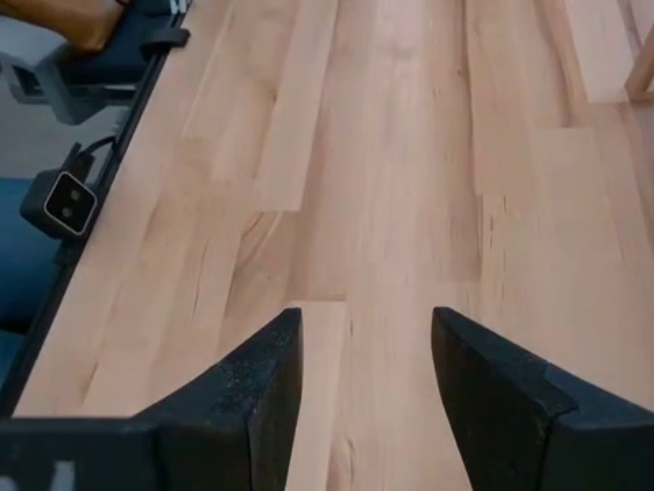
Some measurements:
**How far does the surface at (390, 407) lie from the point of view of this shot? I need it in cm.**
Estimated at 27.3 cm.

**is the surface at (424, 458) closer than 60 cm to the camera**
Yes

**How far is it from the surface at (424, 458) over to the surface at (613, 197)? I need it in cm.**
Roughly 23.0 cm.

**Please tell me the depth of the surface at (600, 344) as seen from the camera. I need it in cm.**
About 26.8 cm.

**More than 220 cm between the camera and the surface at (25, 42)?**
No

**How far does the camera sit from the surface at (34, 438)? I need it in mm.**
Looks like 35 mm.

